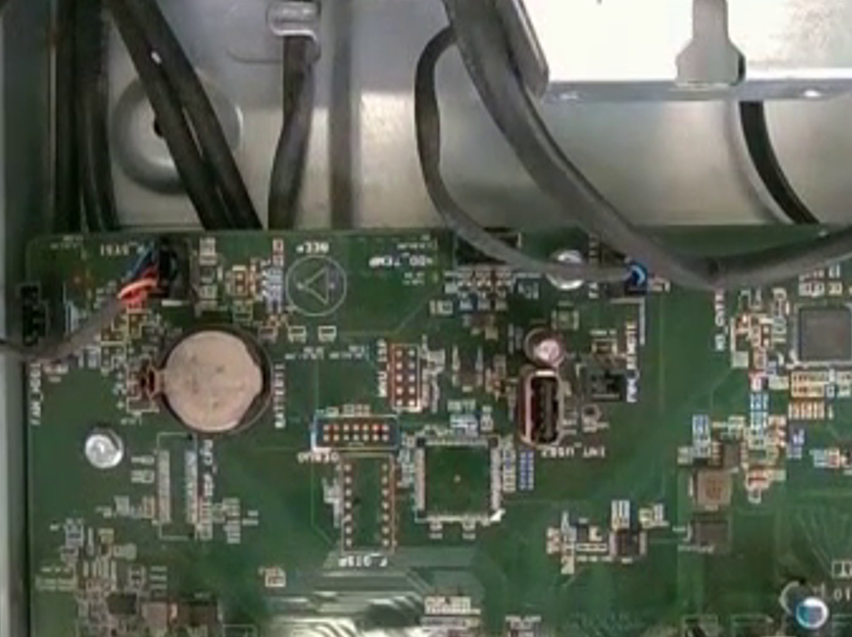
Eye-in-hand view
### Should a rope on the coin cell battery at column 216, row 377 be pulled leftwards to centre it in the frame?
No.

### Using clock directions with 12 straight ahead, is the coin cell battery at column 216, row 377 nearer 9 o'clock or 3 o'clock for someone behind the camera facing the same way?
9 o'clock.

